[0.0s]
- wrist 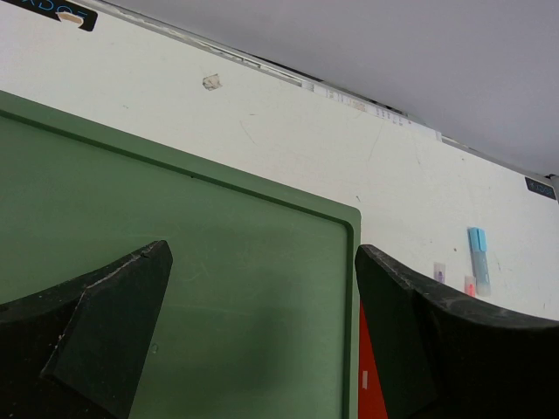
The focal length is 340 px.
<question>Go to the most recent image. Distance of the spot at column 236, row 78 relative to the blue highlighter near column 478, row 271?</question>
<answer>Roughly 50.0 centimeters.</answer>
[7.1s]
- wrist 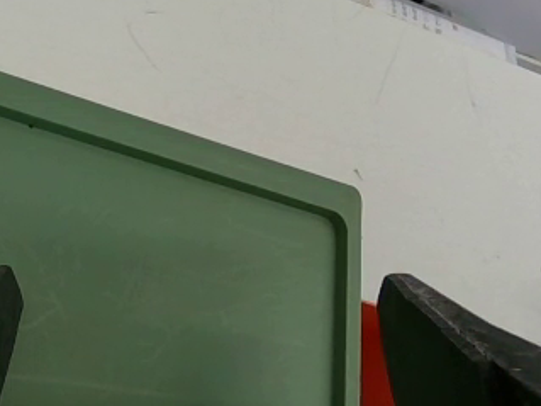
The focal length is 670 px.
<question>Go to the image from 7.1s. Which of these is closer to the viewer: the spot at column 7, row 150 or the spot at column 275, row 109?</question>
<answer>The spot at column 7, row 150 is nearer.</answer>
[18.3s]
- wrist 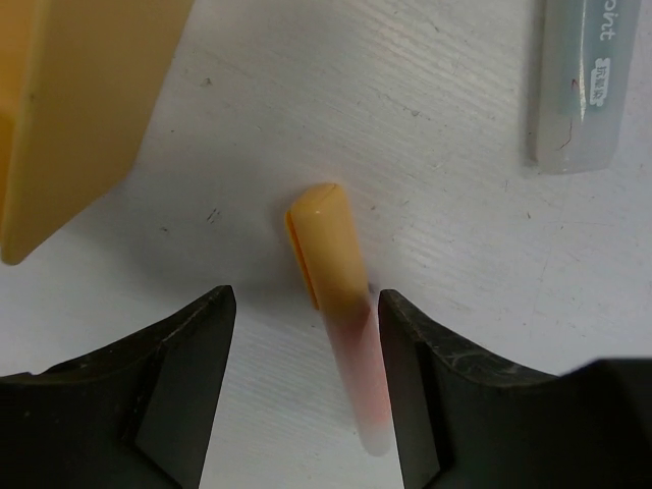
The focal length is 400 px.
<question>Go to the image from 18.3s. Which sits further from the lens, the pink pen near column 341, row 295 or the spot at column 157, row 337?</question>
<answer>The pink pen near column 341, row 295 is farther.</answer>
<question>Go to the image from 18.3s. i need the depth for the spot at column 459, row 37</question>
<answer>Around 12.1 centimeters.</answer>
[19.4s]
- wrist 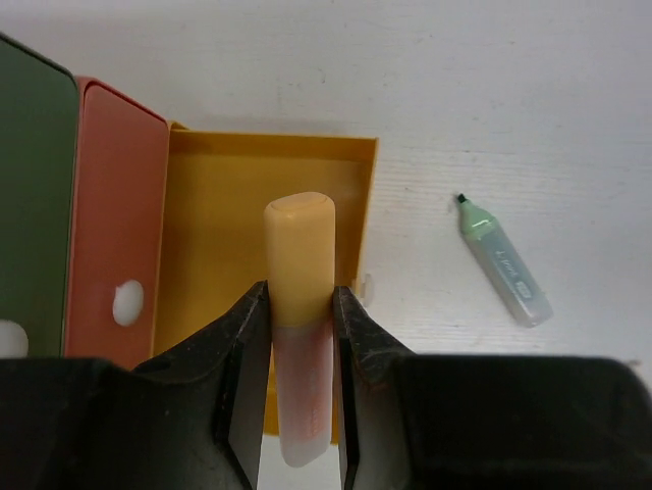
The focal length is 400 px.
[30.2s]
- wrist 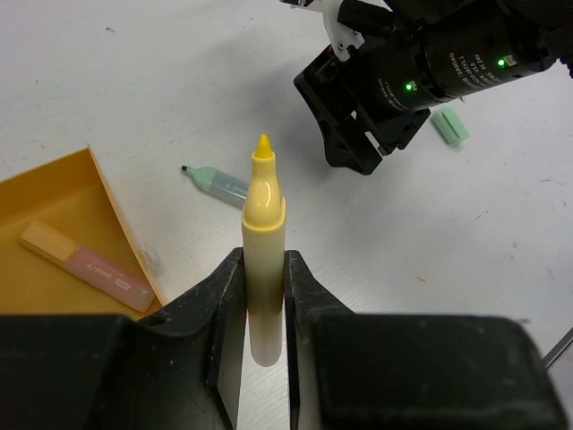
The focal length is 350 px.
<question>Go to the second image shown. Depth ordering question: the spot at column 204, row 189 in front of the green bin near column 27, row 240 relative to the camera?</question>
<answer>No.</answer>
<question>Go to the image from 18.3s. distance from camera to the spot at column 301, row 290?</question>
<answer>The camera is 15.9 centimeters from the spot at column 301, row 290.</answer>
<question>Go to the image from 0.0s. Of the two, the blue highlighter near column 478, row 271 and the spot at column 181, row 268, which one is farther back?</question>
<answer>The blue highlighter near column 478, row 271 is the farther one.</answer>
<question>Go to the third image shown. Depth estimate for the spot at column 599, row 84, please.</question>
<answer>Approximately 11.7 centimeters.</answer>
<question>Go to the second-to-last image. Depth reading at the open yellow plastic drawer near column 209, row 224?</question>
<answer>The depth is 29.5 centimeters.</answer>
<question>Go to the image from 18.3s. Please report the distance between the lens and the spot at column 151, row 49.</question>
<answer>10.2 centimeters or so.</answer>
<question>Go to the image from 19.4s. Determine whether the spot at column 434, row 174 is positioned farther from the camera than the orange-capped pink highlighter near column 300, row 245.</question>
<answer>Yes.</answer>
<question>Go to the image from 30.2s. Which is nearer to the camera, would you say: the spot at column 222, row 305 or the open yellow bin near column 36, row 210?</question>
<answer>The closer one is the spot at column 222, row 305.</answer>
